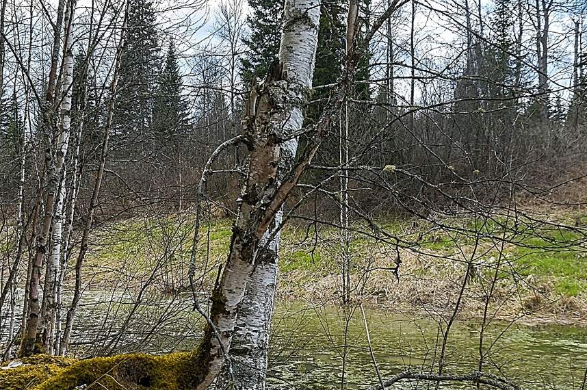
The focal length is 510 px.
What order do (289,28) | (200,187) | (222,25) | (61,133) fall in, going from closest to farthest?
(200,187) → (289,28) → (61,133) → (222,25)

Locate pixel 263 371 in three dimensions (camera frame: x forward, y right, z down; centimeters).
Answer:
(296, -18, 105)

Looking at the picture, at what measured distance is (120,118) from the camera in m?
7.24

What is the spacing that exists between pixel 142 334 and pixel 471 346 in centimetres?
651

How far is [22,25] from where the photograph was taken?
255 inches

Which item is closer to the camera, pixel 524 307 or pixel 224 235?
pixel 524 307

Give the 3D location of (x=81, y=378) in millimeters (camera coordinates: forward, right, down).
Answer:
(2259, -977, 844)

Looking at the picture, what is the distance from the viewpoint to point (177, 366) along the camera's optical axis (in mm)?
2438

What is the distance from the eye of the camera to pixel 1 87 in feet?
21.7

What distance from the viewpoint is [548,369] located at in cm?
806

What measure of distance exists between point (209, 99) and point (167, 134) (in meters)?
2.10

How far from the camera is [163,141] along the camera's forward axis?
6285mm

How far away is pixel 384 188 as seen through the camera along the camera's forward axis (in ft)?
8.52

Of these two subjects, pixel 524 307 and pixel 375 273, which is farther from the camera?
pixel 375 273

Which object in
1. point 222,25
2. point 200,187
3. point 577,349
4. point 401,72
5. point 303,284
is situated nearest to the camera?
point 200,187

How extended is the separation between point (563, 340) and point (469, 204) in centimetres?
858

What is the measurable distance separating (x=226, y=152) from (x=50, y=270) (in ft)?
15.6

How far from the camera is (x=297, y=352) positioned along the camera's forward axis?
8596 mm

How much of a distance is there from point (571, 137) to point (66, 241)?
54.9 feet

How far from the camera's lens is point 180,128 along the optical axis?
15.4ft

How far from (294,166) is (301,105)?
75 centimetres

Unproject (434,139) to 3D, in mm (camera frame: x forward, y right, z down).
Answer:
(12523, 3354, -1285)

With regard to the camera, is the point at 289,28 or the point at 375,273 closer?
the point at 289,28
